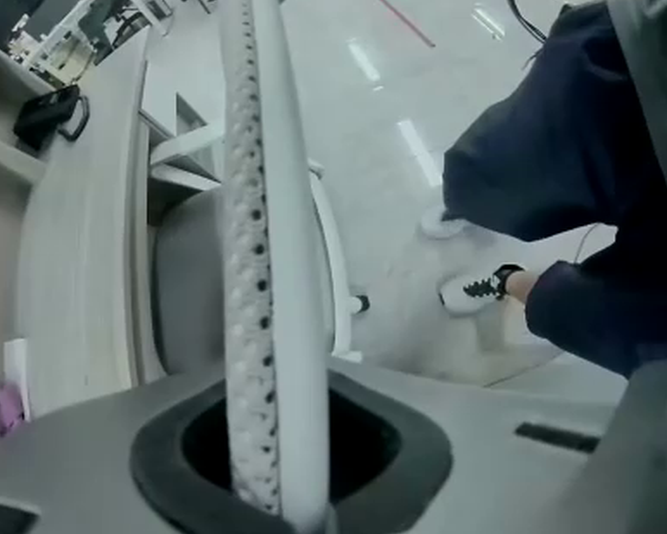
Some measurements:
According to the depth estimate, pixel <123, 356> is 24.5 cm from the camera.
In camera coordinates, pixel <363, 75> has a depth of 105.4 cm.
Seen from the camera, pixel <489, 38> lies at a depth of 97.1 cm.
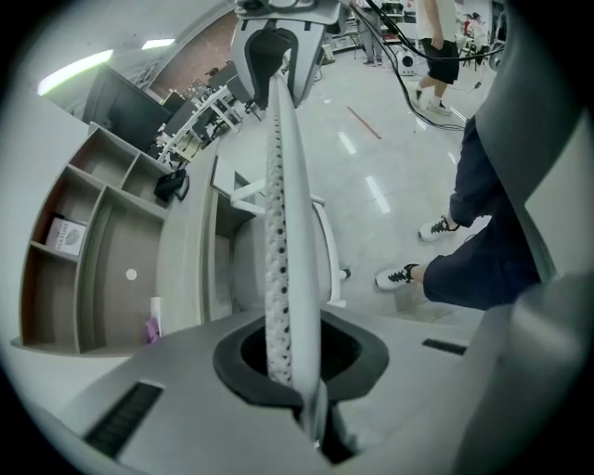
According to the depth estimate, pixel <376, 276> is 74.4 cm from the camera.
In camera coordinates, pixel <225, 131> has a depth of 239.0 cm.
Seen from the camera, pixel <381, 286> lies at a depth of 70.2 cm.
